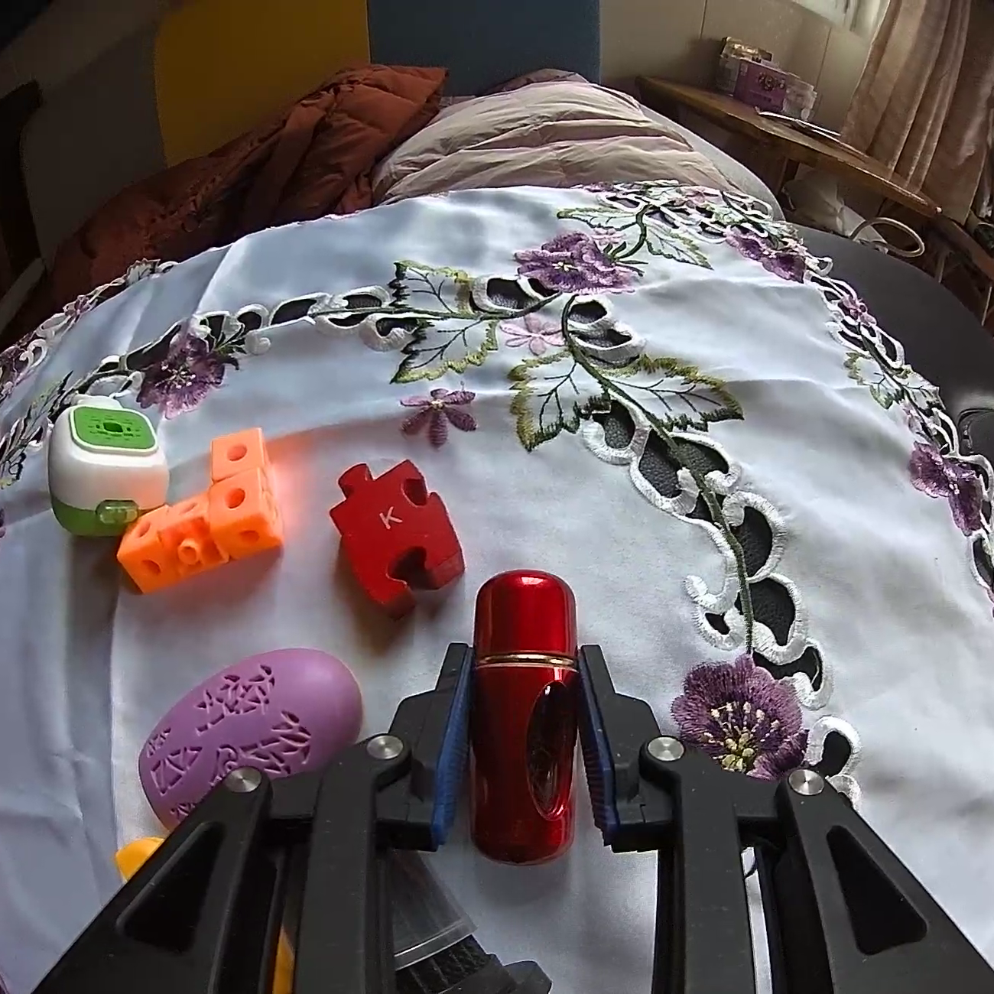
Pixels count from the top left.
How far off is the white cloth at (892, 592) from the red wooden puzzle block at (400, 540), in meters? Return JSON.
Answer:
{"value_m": 0.178}
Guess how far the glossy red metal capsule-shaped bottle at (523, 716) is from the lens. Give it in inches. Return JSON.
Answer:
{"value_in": 3.9}
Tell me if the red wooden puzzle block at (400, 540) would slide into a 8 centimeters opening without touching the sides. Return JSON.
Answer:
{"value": true}
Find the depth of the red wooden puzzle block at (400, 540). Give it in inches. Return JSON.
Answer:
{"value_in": 5.2}
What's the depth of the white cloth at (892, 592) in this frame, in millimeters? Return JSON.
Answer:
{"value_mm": 139}
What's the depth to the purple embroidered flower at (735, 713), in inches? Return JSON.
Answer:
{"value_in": 4.8}
